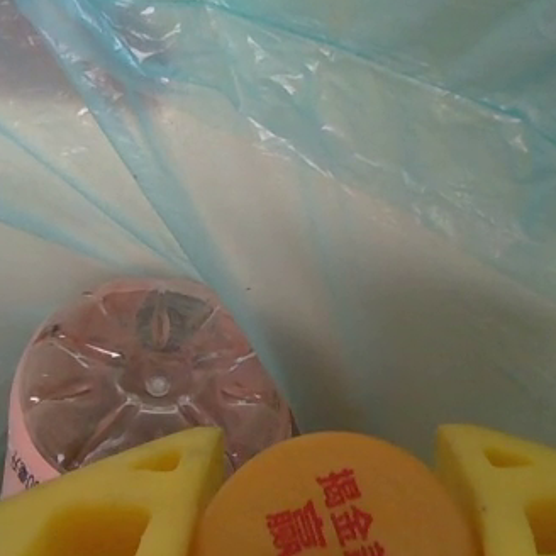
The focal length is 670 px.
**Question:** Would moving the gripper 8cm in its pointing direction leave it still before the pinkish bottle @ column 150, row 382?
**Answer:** no

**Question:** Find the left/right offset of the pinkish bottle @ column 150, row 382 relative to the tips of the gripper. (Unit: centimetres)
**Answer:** left: 3.4

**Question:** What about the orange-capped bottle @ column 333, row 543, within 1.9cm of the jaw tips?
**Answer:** no

